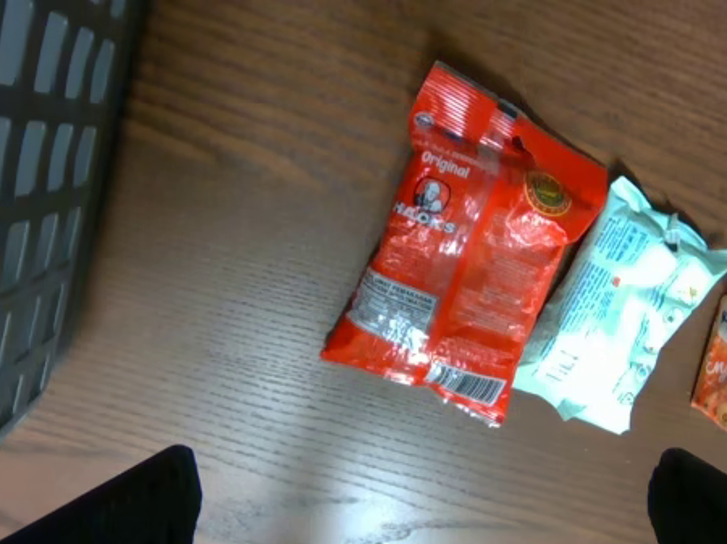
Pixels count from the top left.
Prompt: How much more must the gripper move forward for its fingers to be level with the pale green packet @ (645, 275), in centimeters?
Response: That'd be 18.8 cm.

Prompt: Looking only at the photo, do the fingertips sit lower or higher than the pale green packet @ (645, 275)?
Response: The fingertips are lower in the photo.

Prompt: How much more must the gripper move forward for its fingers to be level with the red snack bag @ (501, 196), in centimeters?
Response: That'd be 18.3 cm.

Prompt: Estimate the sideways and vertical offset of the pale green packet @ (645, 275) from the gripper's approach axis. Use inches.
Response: Shift 4.8 in right and 1.8 in down.

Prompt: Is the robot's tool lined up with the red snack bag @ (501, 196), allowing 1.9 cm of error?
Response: no

